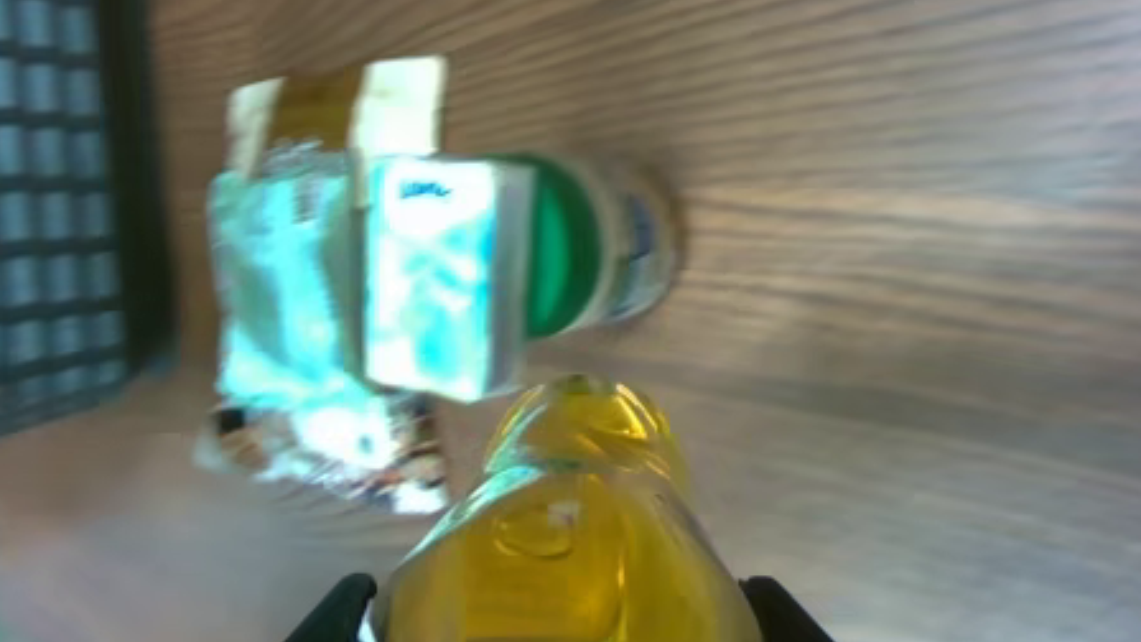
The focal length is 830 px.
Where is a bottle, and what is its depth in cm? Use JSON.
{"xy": [564, 615], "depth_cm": 7.4}
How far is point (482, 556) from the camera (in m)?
0.08
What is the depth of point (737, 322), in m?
0.33
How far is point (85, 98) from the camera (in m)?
0.48
